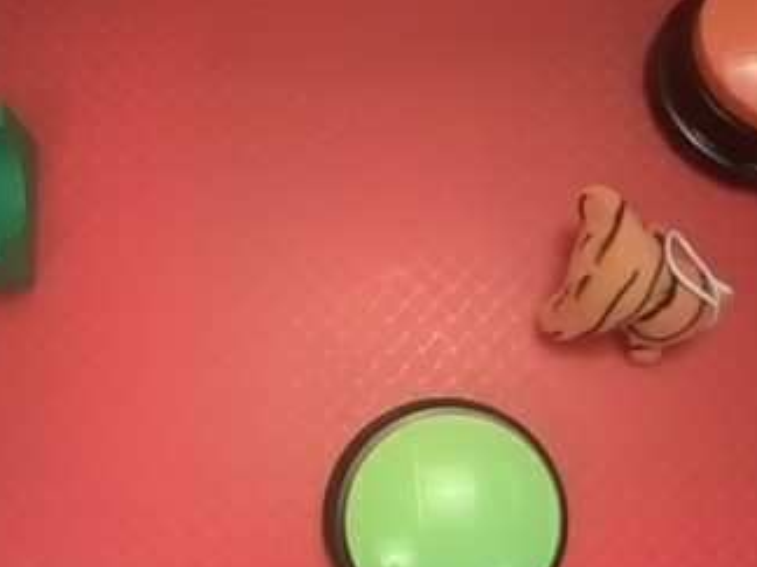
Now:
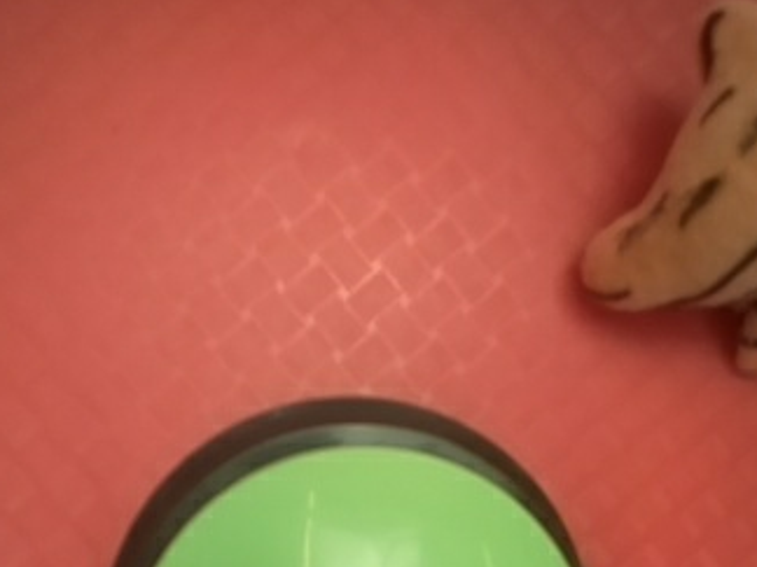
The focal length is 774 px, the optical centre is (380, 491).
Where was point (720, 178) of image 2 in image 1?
[589, 275]
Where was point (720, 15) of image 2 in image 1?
[585, 196]
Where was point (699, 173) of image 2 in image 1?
[580, 274]
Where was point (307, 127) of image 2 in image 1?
[393, 270]
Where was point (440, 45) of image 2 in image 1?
[455, 219]
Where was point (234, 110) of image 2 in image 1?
[357, 267]
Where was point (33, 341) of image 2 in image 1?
[273, 390]
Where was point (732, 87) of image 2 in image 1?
[590, 233]
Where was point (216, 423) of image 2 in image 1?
[365, 420]
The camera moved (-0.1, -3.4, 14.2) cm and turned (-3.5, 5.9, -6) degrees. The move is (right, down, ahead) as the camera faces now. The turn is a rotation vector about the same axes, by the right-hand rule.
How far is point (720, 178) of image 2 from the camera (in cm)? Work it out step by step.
In image 1: (589, 275)
Lens distortion: too large to triangulate
Depth ≈ 11.7 cm
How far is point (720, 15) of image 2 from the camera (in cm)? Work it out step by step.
In image 1: (585, 196)
Lens distortion: too large to triangulate
Depth ≈ 12.0 cm
